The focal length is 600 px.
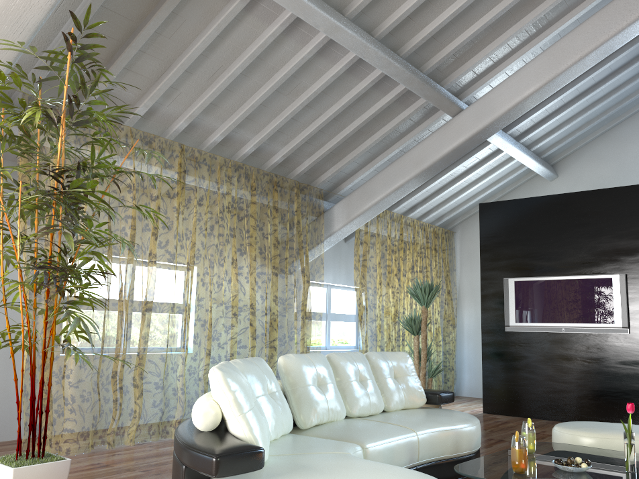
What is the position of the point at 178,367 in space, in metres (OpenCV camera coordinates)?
(-2.05, 1.85, 8.61)

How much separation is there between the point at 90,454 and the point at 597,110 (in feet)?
23.5

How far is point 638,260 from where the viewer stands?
642 cm

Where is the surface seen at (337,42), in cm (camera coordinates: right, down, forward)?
(15, -168, 507)

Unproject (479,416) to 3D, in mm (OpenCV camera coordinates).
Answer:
(1870, 2067, 6976)

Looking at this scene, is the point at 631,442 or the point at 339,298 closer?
the point at 631,442

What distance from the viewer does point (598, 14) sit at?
5.45 m

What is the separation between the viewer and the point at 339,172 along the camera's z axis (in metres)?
6.85

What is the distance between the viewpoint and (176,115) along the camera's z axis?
17.0 ft

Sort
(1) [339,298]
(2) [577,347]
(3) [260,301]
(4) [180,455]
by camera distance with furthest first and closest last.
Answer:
(3) [260,301] > (1) [339,298] > (2) [577,347] > (4) [180,455]

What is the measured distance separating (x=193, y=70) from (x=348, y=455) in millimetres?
3323

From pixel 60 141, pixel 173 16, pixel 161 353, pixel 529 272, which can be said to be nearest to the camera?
pixel 60 141

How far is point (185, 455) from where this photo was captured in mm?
2210

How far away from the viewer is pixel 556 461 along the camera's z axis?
2.89m

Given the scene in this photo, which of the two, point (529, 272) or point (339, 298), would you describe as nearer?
point (529, 272)

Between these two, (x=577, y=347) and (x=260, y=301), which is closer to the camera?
(x=577, y=347)

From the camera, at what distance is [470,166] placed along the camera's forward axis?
8034 mm

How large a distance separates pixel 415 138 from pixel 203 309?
5025 millimetres

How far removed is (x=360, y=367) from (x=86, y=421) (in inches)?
238

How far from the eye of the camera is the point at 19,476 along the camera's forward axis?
280 centimetres

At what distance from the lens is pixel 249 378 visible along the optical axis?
119 inches

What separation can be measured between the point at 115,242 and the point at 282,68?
573 cm

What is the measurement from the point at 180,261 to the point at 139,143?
2092mm
